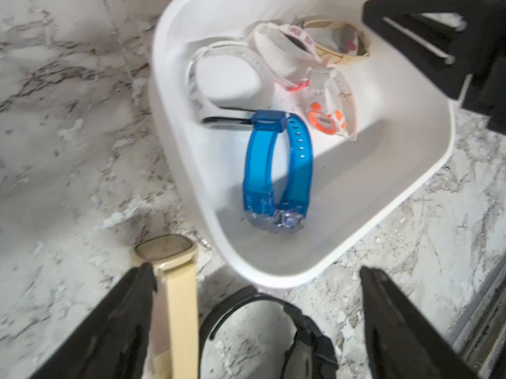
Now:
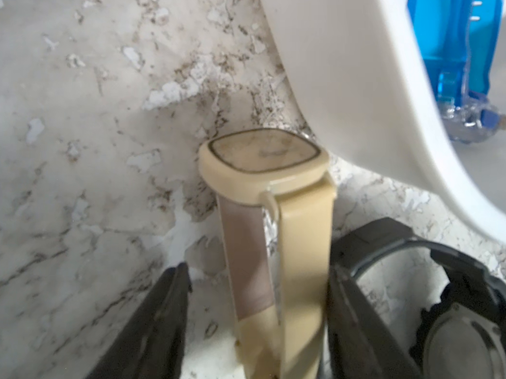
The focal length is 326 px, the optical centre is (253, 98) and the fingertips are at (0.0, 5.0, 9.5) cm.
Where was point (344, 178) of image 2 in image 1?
[225, 262]
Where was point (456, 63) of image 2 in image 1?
[268, 194]
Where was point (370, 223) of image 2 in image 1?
[240, 289]
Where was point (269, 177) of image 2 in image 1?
[163, 261]
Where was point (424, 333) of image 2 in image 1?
[285, 367]
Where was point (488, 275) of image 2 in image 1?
[301, 314]
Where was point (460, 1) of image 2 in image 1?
[269, 160]
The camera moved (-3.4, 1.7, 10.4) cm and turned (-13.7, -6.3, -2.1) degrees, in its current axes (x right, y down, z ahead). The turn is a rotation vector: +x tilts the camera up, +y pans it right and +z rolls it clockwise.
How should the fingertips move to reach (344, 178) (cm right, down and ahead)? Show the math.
Same point in image 1: (225, 262)
Lens distortion: small
With the camera's turn undone = (225, 262) rotated by (13.7, 6.3, 2.1) degrees = (258, 172)
Shift in x = 258 − 344 = -86 px
Pixels from centre = 258 − 253 = 5 px
Depth = (focal length × move right − pixels from centre × move ahead) ÷ shift = (326 × (-3.4) − 5 × 10.4) ÷ (-86) = (-1108.4 − 52) ÷ (-86) = -1160.4 ÷ (-86) = 13.5 cm
Right of the camera ≈ 3.8 cm
Down from the camera ≈ 3.1 cm
Offset = (right, down, depth) − fingertips = (3.8, 3.1, 13.5) − (0.0, 5.0, 9.5) = (3.8, -1.9, 4.0) cm
Between the fingers? no
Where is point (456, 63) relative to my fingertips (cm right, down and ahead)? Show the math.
Same point in image 1: (268, 194)
Lens distortion: small
With the camera's turn undone = (268, 194) rotated by (13.7, 6.3, 2.1) degrees = (301, 115)
Shift in x = 301 − 456 = -155 px
Pixels from centre = 301 − 253 = 48 px
Depth = (focal length × move right − pixels from centre × move ahead) ÷ shift = (326 × (-3.4) − 48 × 10.4) ÷ (-155) = (-1108.4 − 499.2) ÷ (-155) = -1607.6 ÷ (-155) = 10.4 cm
Right of the camera = (x − centre x) × depth ÷ focal length = (456 − 253) × 10.4 ÷ 326 = 6.5 cm
Down from the camera = (y − centre y) × depth ÷ focal length = (63 − 98) × 10.4 ÷ 326 = -1.1 cm
Offset = (right, down, depth) − fingertips = (6.5, -1.1, 10.4) − (0.0, 5.0, 9.5) = (6.5, -6.1, 0.9) cm
Between the fingers? no
